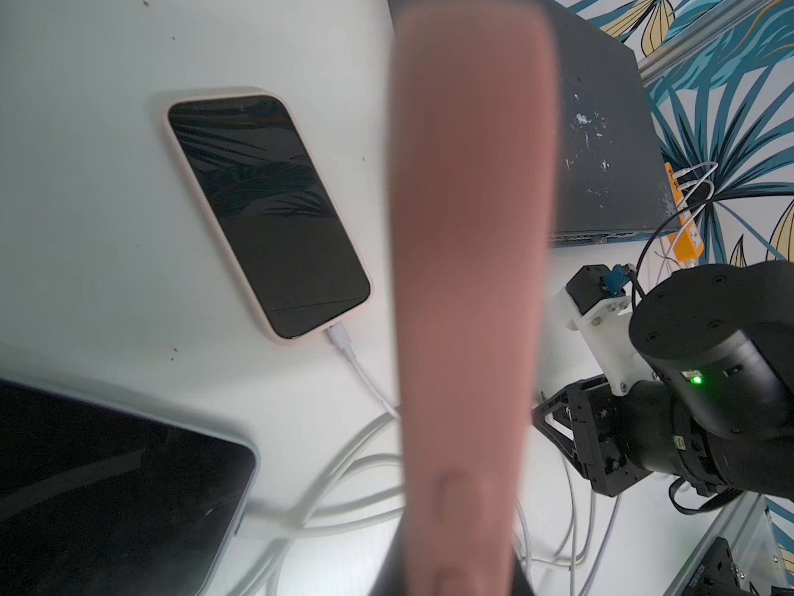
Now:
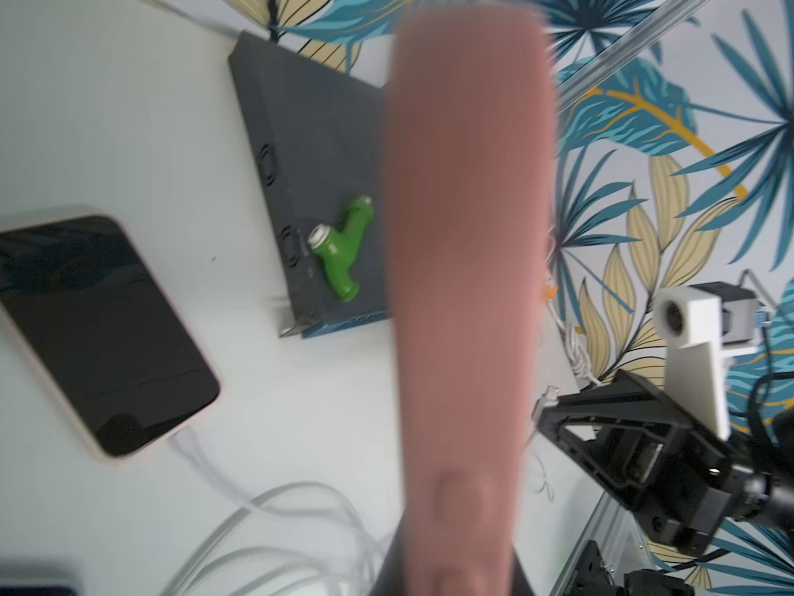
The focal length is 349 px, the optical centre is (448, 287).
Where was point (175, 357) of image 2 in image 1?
[332, 251]
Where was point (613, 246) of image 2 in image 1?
[793, 198]
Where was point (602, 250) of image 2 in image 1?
[774, 204]
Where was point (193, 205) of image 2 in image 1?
[346, 101]
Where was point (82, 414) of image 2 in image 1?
[257, 291]
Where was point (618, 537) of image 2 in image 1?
[750, 543]
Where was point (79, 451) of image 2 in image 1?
[254, 327]
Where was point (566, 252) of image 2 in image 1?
[720, 204]
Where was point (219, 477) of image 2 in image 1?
[367, 379]
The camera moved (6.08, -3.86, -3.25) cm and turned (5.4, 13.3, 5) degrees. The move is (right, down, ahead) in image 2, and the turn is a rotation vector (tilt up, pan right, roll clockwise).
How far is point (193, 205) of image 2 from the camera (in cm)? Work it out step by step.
Same point in image 1: (346, 101)
Lens distortion: small, but non-square pixels can throw off triangulation
Depth ≈ 29.9 cm
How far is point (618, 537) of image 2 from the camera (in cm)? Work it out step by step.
Same point in image 1: (750, 543)
Lens distortion: small, but non-square pixels can throw off triangulation
Depth ≈ 64.4 cm
